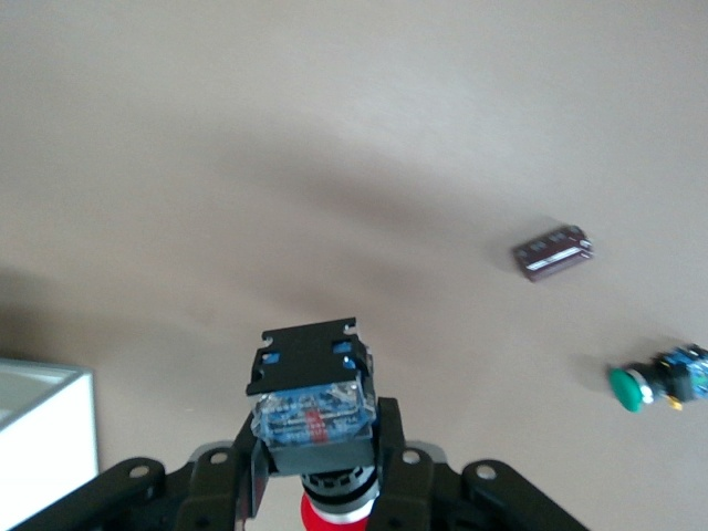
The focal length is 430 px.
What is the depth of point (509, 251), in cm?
36.4
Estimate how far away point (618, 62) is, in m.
0.318
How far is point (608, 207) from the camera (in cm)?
34.7
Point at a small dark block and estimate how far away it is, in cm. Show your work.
Pixel: (553, 251)
Endpoints: (518, 266), (587, 237)
Size in pixels = sqrt((587 - 518)^2 + (266 - 237)^2) = 75 px
Real size: about 5.7 cm
Distance = focal length * real size / size in pixels = 430 * 5.7 / 75 = 32.7 cm
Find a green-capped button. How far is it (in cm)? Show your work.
Pixel: (658, 377)
Endpoints: (655, 356), (669, 403)
Size in pixels = sqrt((669 - 655)^2 + (403 - 356)^2) = 49 px
Real size: about 4.2 cm
Distance = focal length * real size / size in pixels = 430 * 4.2 / 49 = 36.9 cm
